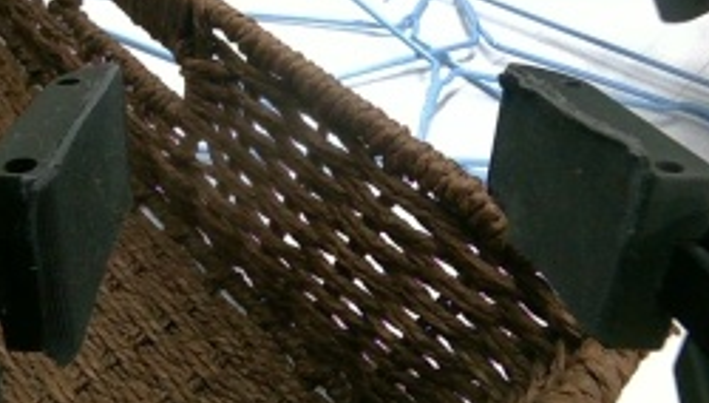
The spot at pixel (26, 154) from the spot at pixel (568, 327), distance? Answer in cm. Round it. 12 centimetres
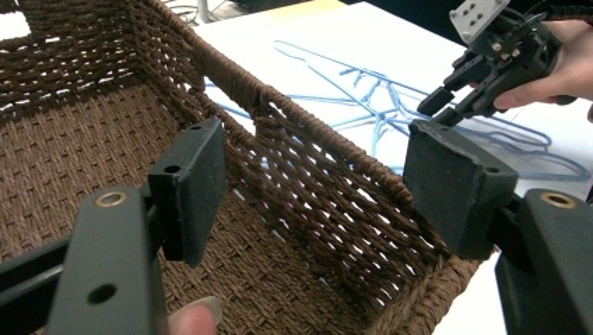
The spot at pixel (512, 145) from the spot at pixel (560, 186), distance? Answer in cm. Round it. 7 centimetres
